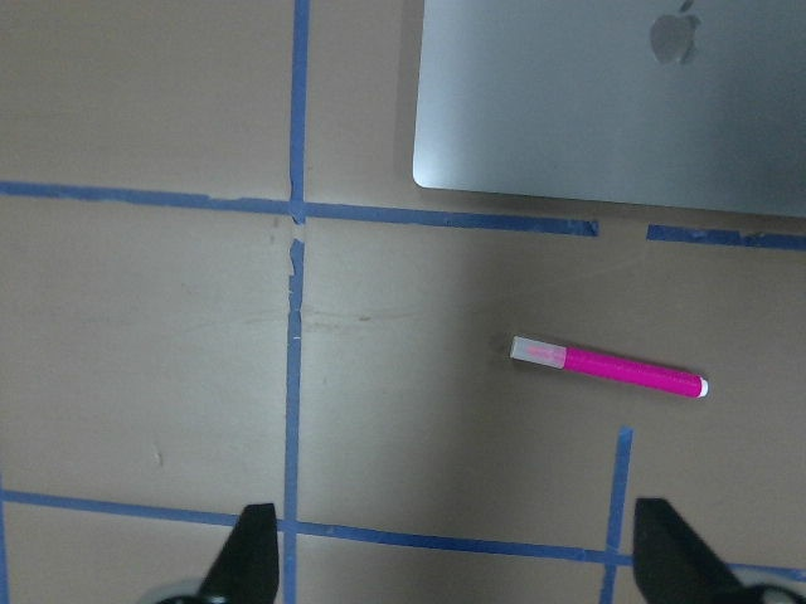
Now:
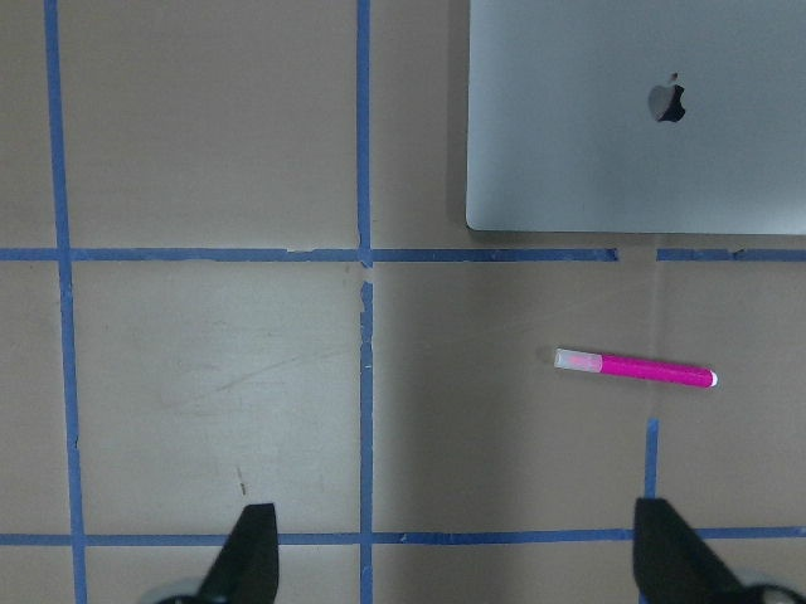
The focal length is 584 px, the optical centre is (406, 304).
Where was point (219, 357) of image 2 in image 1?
[135, 314]
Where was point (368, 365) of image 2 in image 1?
[296, 336]
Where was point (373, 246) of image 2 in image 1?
[306, 198]
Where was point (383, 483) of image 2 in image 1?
[309, 468]
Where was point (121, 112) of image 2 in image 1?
[34, 30]
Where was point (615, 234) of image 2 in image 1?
[595, 203]
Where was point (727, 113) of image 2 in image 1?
[754, 56]
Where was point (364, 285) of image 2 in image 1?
[294, 243]
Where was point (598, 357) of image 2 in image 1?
[562, 351]
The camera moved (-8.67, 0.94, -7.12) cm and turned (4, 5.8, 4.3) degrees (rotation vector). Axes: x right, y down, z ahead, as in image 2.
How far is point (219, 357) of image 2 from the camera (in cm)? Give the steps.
Match in image 1: (135, 314)
Lens distortion: small
Without the rotation = (135, 314) rotated by (-4, -5.8, -4.3) degrees = (61, 380)
Shift in x = 61 - 219 = -158 px
Pixels from centre = 61 - 406 = -345 px
Depth = (focal length * move right - pixels from centre * move ahead) / shift = (584 * (-8.67) - (-345) * (-7.12)) / (-158) = (-5063.28 - 2456.4) / (-158) = -7519.68 / (-158) = 47.6 cm
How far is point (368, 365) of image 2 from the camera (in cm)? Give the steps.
Match in image 1: (296, 336)
Lens distortion: small
Without the rotation = (296, 336) rotated by (-4, -5.8, -4.3) degrees = (237, 389)
Shift in x = 237 - 368 = -131 px
Pixels from centre = 237 - 406 = -169 px
Depth = (focal length * move right - pixels from centre * move ahead) / shift = (584 * (-8.67) - (-169) * (-7.12)) / (-131) = (-5063.28 - 1203.28) / (-131) = -6266.56 / (-131) = 47.8 cm
